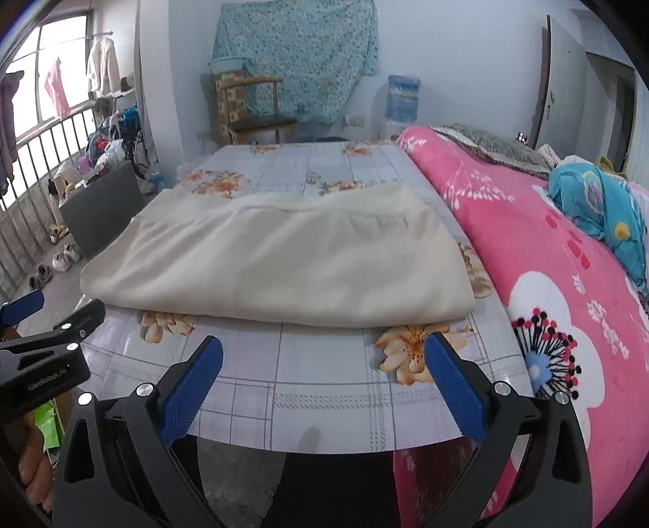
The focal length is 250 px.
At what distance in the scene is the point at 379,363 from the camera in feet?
0.70

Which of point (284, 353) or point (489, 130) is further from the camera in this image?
point (489, 130)

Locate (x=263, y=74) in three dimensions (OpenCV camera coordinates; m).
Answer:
(-0.473, -1.575, 1.534)

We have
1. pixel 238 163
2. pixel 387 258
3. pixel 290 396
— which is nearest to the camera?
pixel 290 396

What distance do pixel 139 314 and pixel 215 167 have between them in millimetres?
465

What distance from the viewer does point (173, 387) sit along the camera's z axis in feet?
0.23

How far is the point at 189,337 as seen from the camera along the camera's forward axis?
0.23m

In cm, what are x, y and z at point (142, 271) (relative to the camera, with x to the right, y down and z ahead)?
(-23.2, 0.3, 26.4)

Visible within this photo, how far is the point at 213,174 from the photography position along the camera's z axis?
541 millimetres

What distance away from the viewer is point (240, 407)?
18.1cm

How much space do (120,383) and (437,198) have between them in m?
0.56

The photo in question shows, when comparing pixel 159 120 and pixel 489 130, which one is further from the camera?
pixel 489 130

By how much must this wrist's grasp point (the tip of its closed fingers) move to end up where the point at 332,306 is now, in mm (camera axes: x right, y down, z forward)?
(9, -1, 104)

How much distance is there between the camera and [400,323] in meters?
0.23

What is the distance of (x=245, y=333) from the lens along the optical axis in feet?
0.78

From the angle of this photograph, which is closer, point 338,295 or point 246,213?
point 338,295

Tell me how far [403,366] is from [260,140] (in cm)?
208.4

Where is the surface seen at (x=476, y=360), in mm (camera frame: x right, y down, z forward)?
(147, 87, 194)

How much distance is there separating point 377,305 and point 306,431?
0.436 feet

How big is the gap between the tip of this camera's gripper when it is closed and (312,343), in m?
0.11

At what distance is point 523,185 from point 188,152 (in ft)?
6.44

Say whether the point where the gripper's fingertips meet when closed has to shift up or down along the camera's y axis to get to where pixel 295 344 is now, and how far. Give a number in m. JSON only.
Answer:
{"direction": "down", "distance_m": 0.035}

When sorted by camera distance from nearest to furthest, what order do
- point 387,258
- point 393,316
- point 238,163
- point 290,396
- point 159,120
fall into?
point 290,396 < point 393,316 < point 387,258 < point 238,163 < point 159,120

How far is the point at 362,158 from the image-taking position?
59.8 centimetres

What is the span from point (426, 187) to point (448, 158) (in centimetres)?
17.3

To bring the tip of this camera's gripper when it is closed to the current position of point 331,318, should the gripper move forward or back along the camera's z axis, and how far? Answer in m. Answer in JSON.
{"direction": "forward", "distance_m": 0.101}

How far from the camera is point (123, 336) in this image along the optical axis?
0.727 ft
